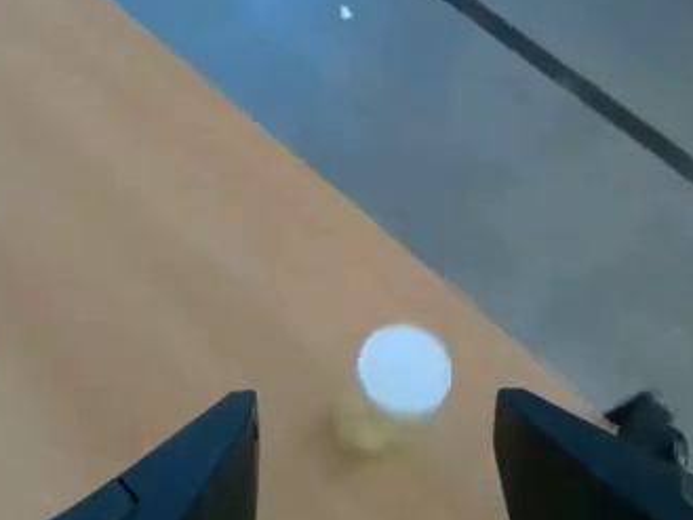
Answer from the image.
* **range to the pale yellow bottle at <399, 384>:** 0.186 m
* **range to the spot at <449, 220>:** 1.480 m
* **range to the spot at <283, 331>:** 0.252 m
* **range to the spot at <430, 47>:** 1.719 m
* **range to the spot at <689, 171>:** 1.678 m
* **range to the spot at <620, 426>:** 0.248 m
